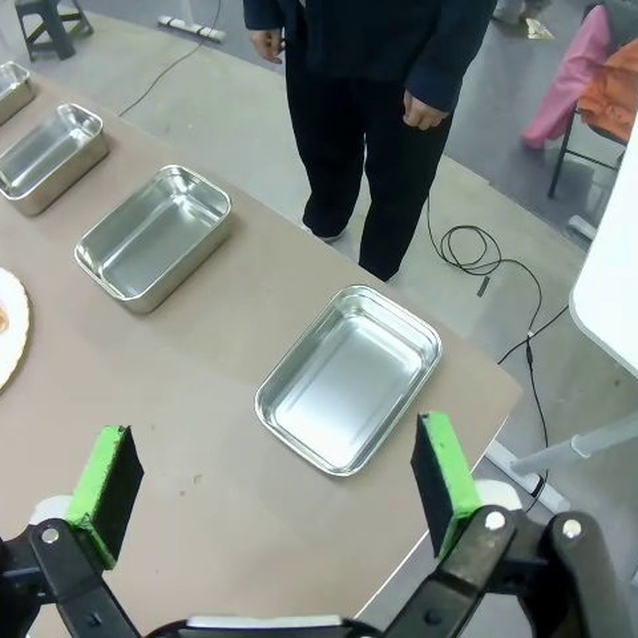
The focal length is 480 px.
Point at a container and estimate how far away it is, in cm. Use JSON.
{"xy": [338, 392], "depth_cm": 51.7}
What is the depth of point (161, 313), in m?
0.57
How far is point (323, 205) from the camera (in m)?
1.43
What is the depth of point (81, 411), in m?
0.53
